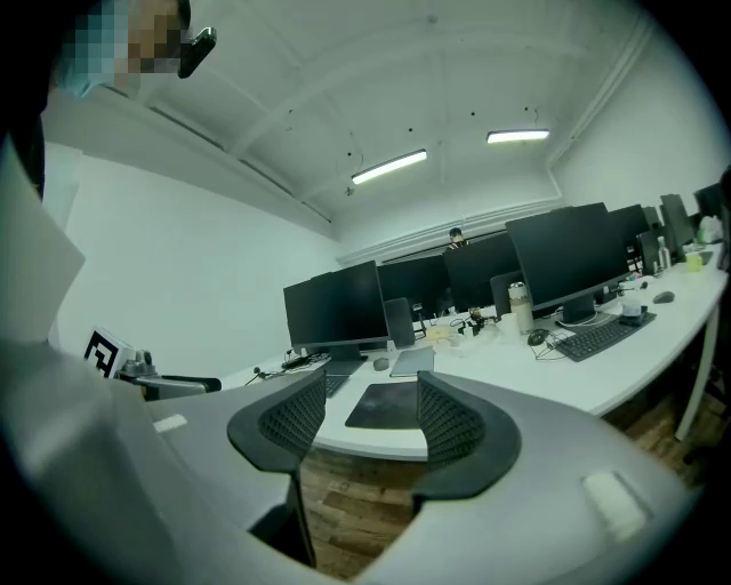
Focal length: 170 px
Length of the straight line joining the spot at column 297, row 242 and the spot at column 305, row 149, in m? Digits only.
1.64
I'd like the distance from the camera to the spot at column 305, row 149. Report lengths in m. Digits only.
2.34
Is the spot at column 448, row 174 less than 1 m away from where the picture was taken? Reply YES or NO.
NO.
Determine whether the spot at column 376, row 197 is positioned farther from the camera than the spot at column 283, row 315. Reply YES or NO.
YES.
